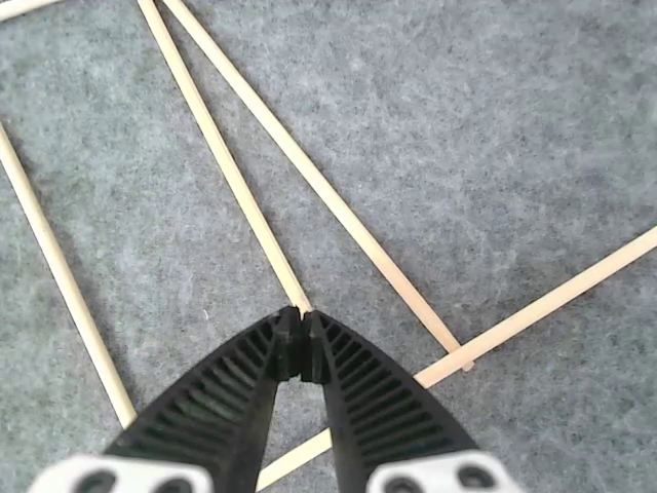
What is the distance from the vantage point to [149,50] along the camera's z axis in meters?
0.183

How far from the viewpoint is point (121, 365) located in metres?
0.169

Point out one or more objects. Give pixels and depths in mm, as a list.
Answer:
- chopstick (225, 161): 171 mm

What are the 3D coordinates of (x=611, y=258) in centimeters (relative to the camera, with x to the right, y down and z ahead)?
(9.2, 0.4, 15.7)

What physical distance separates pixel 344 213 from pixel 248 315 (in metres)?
0.051

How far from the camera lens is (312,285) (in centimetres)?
16.6

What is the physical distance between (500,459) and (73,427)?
0.150 metres

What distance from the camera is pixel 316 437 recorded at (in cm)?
15.7

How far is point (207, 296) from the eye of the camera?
6.67 inches

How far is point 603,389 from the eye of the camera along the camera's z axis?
0.153m

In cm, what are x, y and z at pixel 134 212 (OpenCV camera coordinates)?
(-7.7, -1.3, 17.6)

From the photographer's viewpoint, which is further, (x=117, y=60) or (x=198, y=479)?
(x=117, y=60)

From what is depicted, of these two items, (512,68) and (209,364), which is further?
(512,68)

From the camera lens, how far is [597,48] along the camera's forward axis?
0.544ft

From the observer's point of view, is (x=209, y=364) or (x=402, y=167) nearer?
(x=209, y=364)

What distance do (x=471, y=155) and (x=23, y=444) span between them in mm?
195

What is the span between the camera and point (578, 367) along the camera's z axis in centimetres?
15.5

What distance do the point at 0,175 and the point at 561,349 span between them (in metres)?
0.218
